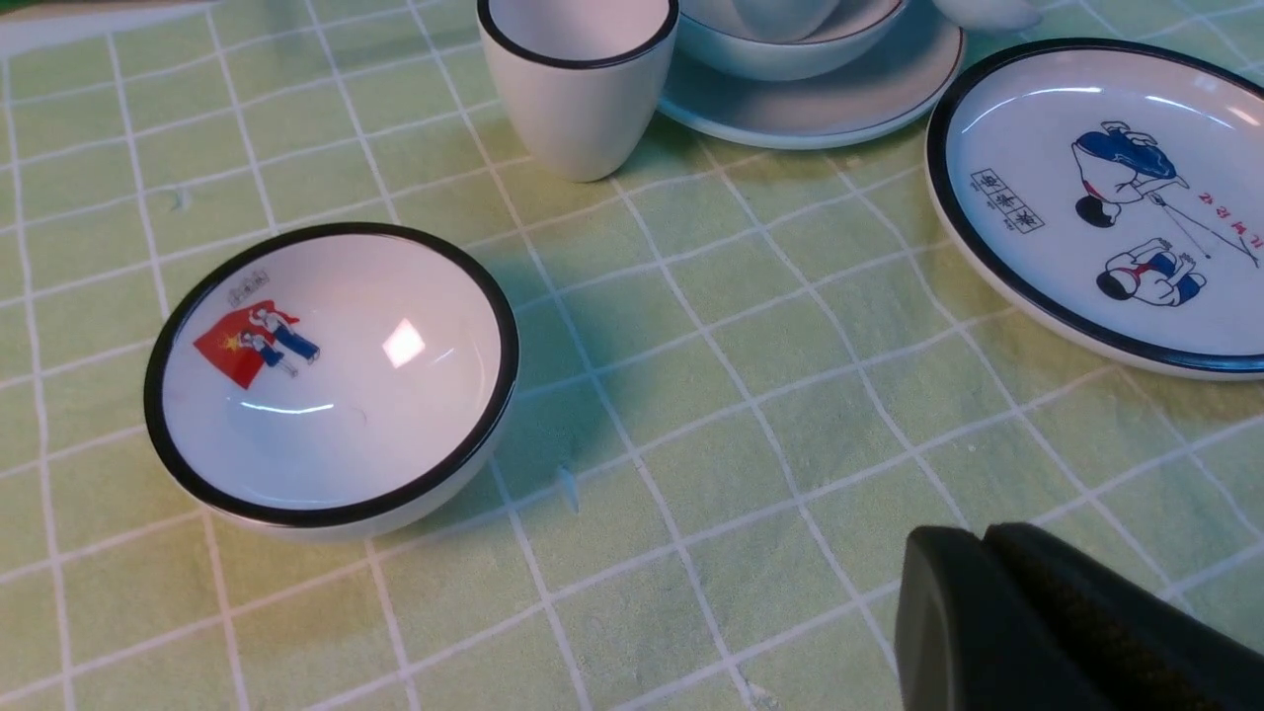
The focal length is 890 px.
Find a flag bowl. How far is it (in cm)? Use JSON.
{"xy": [331, 376], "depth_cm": 31.8}
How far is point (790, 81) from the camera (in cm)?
41.8
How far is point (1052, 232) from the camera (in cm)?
37.5
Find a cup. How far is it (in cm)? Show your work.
Position in the image: (607, 77)
Opposite edges: (498, 91), (660, 91)
Size in the image = 660 - 498 = 162 px
Real size ≈ 6.3 cm
Depth = focal length · real size / size in the image = 890 · 6.3 / 162 = 34.6 cm
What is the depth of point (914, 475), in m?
0.316
